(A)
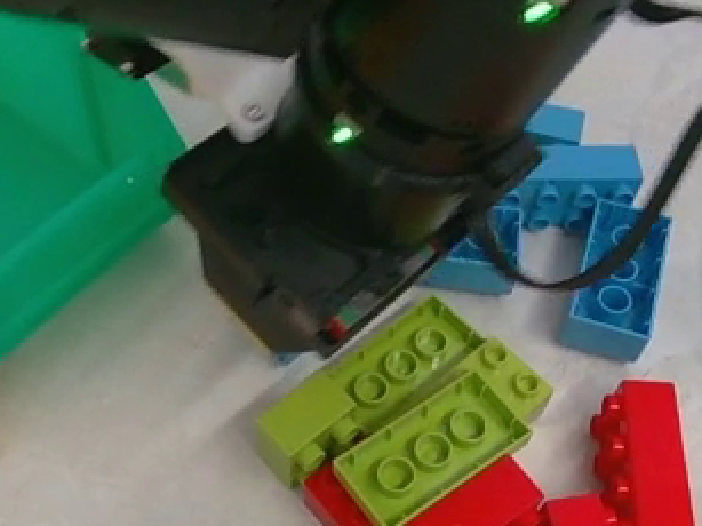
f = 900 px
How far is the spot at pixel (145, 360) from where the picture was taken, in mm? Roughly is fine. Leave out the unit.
357
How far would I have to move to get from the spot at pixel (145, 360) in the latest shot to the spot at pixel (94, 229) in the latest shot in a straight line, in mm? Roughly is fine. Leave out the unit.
55
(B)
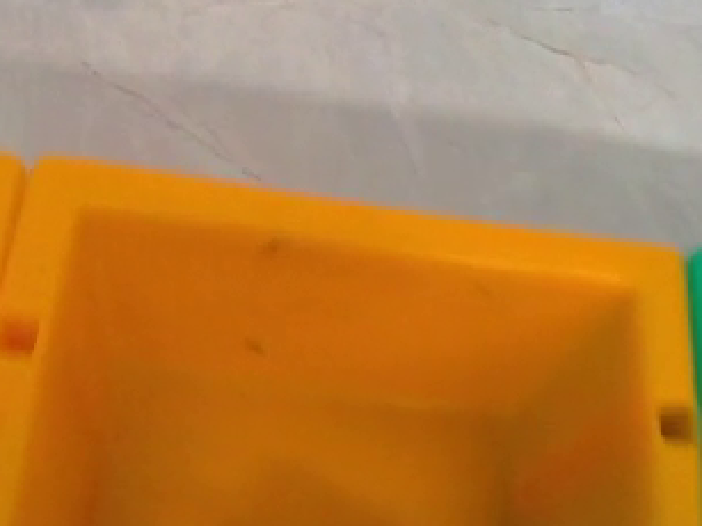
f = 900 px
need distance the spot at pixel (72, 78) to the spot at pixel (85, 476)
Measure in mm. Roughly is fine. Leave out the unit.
124
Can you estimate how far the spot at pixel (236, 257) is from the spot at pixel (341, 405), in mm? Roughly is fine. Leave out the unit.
67
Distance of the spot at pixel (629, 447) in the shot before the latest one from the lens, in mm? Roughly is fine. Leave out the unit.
310
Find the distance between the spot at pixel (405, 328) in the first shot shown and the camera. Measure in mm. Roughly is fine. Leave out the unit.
360
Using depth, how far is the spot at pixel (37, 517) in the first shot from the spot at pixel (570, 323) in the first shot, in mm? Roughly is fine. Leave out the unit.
215
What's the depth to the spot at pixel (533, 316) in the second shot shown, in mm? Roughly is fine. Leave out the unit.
174
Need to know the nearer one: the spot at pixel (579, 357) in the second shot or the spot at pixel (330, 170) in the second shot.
spot at pixel (579, 357) in the second shot
